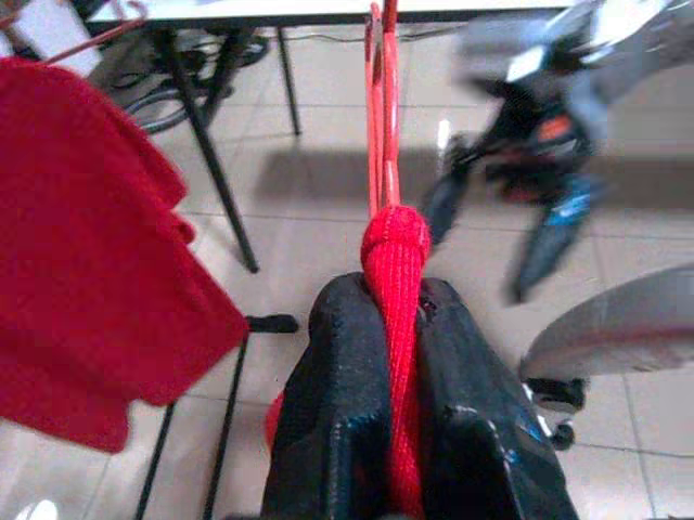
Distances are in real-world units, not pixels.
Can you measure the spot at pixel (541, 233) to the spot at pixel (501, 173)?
5.3 cm.

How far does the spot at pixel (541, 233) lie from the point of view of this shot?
21.3 cm.

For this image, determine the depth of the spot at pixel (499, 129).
24.9 cm.

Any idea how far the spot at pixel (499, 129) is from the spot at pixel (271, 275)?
95.8 cm.

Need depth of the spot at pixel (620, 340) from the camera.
47.1 cm.

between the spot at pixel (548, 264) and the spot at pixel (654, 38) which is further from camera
The spot at pixel (654, 38).

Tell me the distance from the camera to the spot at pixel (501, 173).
25.0 cm.

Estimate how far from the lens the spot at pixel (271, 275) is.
115.5 cm.

